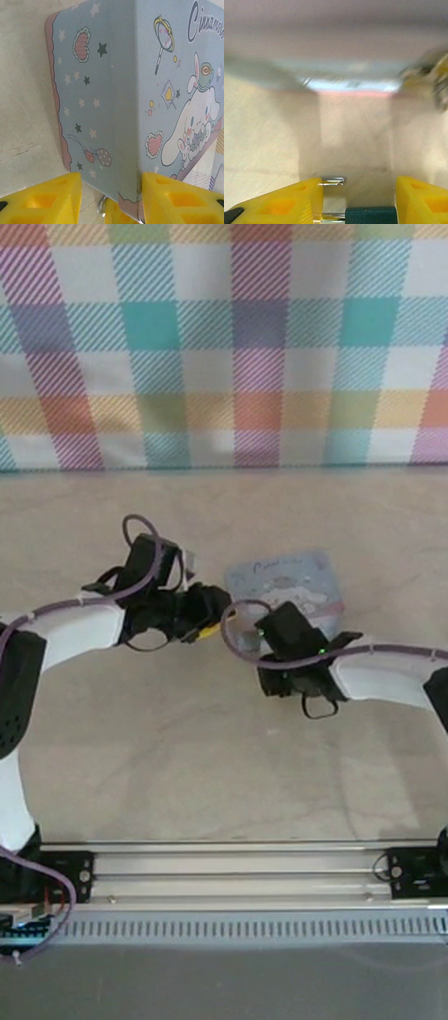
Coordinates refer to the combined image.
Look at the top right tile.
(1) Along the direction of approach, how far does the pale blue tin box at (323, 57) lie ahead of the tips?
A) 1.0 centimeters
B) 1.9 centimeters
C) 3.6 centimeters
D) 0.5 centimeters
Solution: C)
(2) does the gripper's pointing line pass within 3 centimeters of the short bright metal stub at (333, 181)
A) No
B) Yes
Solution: B)
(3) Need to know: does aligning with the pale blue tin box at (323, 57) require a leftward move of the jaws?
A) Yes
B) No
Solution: A)
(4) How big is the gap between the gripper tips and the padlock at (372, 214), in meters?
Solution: 0.014 meters
